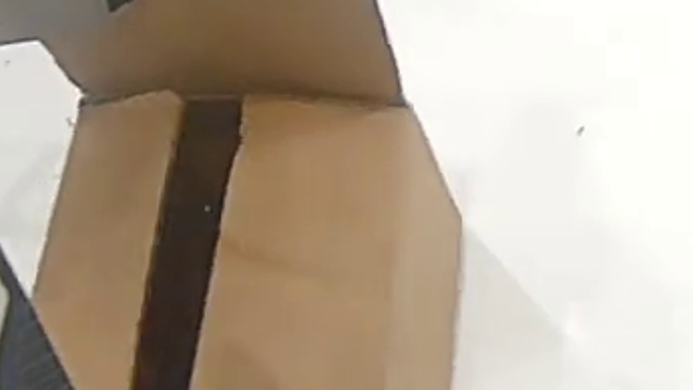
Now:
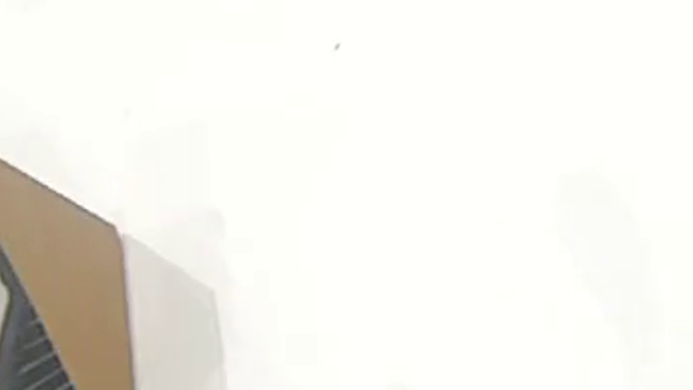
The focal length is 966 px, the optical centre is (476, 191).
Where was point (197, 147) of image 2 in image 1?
hidden
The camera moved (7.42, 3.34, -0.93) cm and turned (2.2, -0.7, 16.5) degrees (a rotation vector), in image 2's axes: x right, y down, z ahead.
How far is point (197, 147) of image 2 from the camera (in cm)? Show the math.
In image 1: hidden, so can't triangulate
Estimated depth ≈ 31.0 cm
